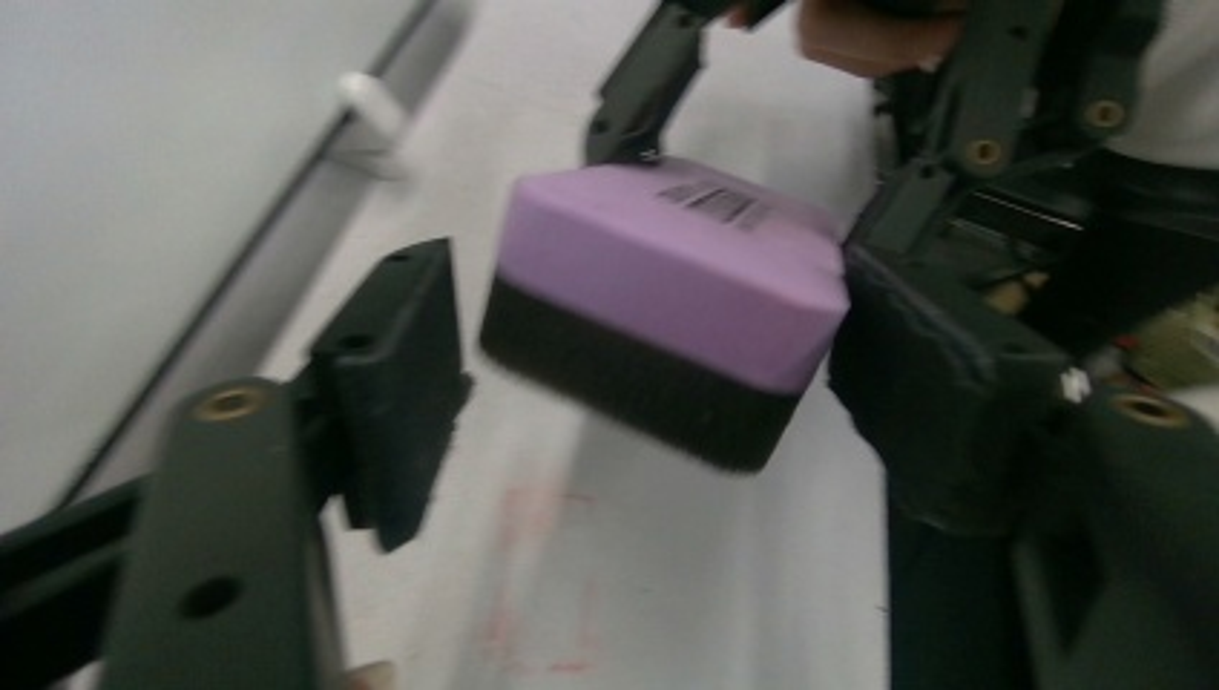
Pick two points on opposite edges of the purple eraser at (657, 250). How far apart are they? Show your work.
Physical span ≈ 5.1 cm
Endpoints: (512, 197), (841, 318)
Apparent span = √((841 − 512)² + (318 − 197)²) = 351 px
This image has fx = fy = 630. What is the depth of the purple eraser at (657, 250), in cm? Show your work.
Distance = focal length × physical span / apparent span = 630 × 5.1 / 351 = 9.2 cm
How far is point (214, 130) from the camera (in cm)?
14.9
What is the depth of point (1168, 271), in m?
0.332
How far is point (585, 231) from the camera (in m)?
0.097
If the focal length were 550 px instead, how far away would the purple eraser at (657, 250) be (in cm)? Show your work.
Distance = focal length × physical span / apparent span = 550 × 5.1 / 351 = 8.0 cm
